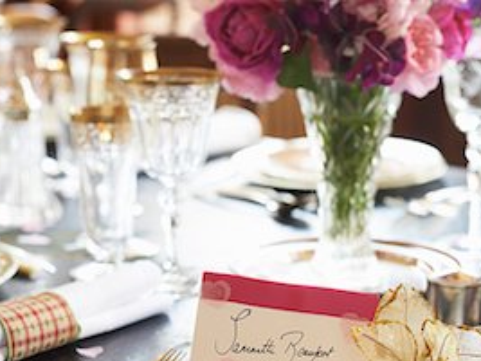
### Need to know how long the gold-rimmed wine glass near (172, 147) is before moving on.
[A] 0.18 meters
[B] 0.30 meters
A

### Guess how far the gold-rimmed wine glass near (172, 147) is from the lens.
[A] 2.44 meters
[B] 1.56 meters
B

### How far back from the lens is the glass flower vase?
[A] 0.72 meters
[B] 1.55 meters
B

